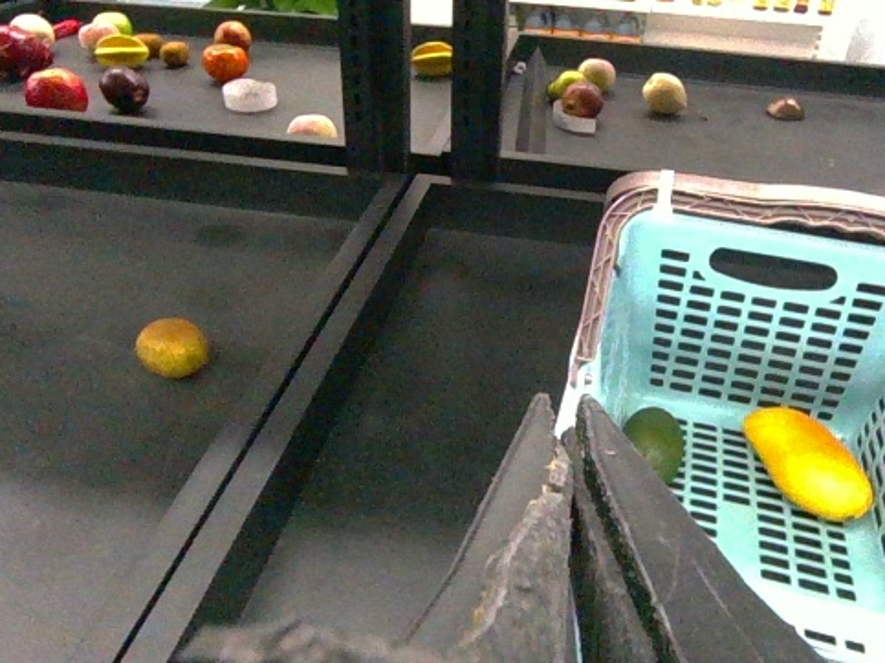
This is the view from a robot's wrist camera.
Question: Please estimate the real-world length of the yellow mango located at (814, 469), taking its longest visible dimension.
(A) 11.6 centimetres (B) 22.1 centimetres (C) 42.2 centimetres (D) 6.1 centimetres
Answer: (A)

Question: is the yellow mango located at (814, 469) thinner than 12 centimetres across
(A) Yes (B) No
Answer: (A)

Question: Depth to the yellow mango located at (814, 469), please.
(A) 11.6 centimetres (B) 58.8 centimetres (C) 34.2 centimetres (D) 19.9 centimetres
Answer: (B)

Question: What's the distance from my viewpoint to the basket located at (715, 317)?
(A) 175.7 centimetres (B) 107.9 centimetres (C) 40.7 centimetres (D) 66.3 centimetres
Answer: (D)

